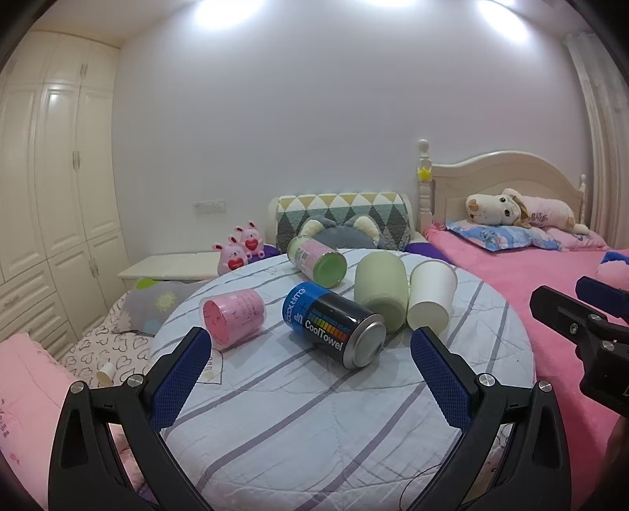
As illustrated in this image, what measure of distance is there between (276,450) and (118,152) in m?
2.157

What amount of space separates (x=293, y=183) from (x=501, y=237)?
44.22 inches

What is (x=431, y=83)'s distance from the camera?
3.249ft

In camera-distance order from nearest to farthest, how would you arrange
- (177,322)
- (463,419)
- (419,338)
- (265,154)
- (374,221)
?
1. (463,419)
2. (419,338)
3. (177,322)
4. (374,221)
5. (265,154)

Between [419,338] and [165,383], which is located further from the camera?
[419,338]

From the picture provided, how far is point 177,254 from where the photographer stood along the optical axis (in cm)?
156.4

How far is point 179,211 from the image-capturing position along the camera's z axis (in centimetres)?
145.3

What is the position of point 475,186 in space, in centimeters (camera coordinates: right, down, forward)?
(97.6, -42.6, 113.4)

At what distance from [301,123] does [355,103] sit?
321 millimetres

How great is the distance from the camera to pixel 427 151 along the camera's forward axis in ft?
3.681

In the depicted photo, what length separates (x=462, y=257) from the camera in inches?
33.73

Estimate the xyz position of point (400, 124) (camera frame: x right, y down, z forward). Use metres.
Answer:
(0.501, -0.738, 1.114)

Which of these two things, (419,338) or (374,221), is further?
(374,221)

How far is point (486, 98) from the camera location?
3.124ft

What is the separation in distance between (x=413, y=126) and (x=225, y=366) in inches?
54.69

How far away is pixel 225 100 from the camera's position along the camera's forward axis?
1166 mm

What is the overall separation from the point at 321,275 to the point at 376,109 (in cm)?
115.2

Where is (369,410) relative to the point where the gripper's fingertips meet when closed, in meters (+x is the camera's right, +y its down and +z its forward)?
(0.052, 0.095, 0.043)

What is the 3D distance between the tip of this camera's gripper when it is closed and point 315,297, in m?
0.131

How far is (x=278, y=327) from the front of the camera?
307 mm

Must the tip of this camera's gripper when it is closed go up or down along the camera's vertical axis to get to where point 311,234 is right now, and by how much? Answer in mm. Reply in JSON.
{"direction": "up", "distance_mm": 141}

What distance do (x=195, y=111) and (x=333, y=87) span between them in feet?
2.819

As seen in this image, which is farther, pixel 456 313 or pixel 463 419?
pixel 456 313

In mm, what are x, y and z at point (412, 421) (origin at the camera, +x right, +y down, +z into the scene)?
(85, 135, 153)

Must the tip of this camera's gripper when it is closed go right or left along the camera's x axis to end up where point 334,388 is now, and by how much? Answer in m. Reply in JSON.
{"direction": "right", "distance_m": 0.024}

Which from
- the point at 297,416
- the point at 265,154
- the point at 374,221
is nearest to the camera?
the point at 297,416

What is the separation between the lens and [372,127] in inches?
44.99
